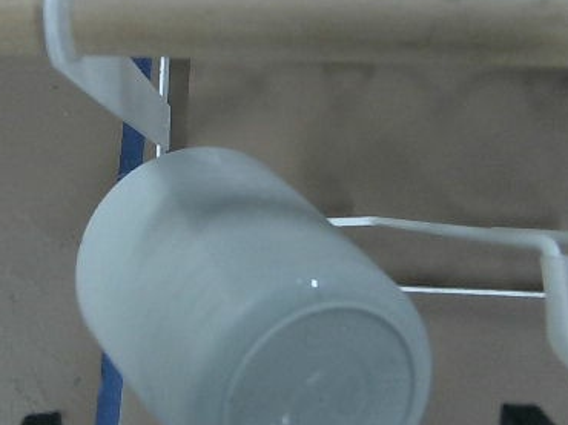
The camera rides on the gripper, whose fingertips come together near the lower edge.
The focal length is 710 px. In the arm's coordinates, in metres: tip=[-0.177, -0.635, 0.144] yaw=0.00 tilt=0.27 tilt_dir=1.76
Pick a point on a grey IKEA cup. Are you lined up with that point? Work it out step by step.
Grey IKEA cup: pixel (252, 338)
Where the gripper would land: (276, 421)
Error right in the picture ≈ -0.005 m
Error up in the picture ≈ 0.019 m
Picture right, in the arm's axes = (cos(yaw), sin(yaw)) = (cos(0.00), sin(0.00)) = (1.000, 0.000)
Picture up, in the arm's axes = (-sin(yaw), cos(yaw)) = (0.000, 1.000)
Move = error right * picture right + error up * picture up = -0.005 * (1.000, 0.000) + 0.019 * (0.000, 1.000) = (-0.005, 0.019) m
Goal = tip + move = (-0.177, -0.635) + (-0.005, 0.019) = (-0.182, -0.616) m
Distance to move = sqrt((-0.005)^2 + 0.019^2) = 0.01965 m
Lined up (within 0.02 m)? 0.01965 < 0.02, so yes
